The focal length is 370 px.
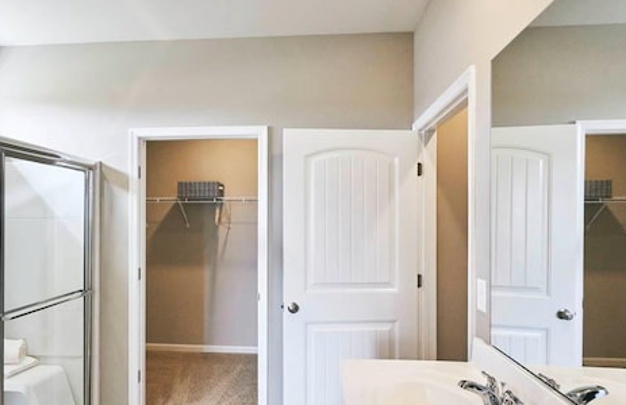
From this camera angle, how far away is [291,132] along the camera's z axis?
7.62 feet

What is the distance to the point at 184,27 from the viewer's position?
2.44m

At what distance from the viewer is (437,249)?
2.34m

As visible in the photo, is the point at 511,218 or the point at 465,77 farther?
the point at 465,77

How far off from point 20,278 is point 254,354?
257 cm

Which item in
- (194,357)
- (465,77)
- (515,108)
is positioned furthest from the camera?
(194,357)

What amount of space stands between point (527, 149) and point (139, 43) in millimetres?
2539

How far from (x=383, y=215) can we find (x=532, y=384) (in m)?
1.30

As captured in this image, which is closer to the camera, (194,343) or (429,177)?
(429,177)

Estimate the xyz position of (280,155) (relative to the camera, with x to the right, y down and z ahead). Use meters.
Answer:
(-0.23, -0.32, 2.55)

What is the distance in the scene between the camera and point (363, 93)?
257cm

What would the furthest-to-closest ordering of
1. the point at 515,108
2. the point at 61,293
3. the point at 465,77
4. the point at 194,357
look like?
1. the point at 194,357
2. the point at 61,293
3. the point at 465,77
4. the point at 515,108

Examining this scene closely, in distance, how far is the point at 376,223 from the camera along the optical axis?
231cm

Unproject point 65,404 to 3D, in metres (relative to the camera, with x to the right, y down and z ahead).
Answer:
(-1.65, 1.35, 2.25)

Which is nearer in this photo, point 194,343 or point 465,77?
point 465,77

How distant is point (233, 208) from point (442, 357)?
266 centimetres

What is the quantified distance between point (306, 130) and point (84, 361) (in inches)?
86.9

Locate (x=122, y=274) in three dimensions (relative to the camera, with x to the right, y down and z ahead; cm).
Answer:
(-136, 52, 249)

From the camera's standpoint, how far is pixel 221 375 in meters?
3.35

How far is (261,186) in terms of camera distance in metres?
2.52

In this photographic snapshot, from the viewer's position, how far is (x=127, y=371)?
244 cm

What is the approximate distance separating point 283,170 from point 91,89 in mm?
1538

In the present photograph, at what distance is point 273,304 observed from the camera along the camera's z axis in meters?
2.47
